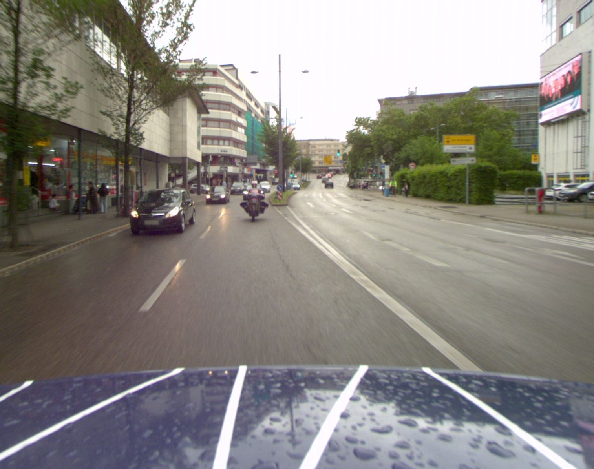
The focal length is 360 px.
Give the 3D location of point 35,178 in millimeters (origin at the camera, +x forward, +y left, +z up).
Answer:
(13694, 11303, 2326)

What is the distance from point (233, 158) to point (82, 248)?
68.6 m

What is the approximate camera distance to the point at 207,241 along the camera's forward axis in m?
10.2

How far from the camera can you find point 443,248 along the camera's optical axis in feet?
35.1

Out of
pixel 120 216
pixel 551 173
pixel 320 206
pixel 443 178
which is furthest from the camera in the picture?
pixel 551 173

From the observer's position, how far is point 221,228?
13.2 meters

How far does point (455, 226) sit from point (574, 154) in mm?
32883

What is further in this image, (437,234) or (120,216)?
(120,216)

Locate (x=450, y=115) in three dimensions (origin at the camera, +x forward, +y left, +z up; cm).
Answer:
(6901, -2771, 2239)

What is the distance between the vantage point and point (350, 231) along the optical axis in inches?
525

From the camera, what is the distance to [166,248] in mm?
9210

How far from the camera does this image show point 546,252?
10.7 m

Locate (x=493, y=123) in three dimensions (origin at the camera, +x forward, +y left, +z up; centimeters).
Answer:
(6424, -3245, 1901)

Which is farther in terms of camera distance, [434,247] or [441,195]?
[441,195]

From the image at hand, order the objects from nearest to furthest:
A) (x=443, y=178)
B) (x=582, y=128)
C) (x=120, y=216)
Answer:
(x=120, y=216) → (x=443, y=178) → (x=582, y=128)

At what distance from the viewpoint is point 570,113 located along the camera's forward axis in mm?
39333

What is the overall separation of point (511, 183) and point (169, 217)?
163ft

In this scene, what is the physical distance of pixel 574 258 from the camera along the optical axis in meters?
9.87

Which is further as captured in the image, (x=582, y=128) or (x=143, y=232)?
(x=582, y=128)

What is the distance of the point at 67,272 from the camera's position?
6606mm

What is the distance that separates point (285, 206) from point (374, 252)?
1476 centimetres

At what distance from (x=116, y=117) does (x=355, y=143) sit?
6101 cm

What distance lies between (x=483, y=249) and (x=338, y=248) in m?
4.09
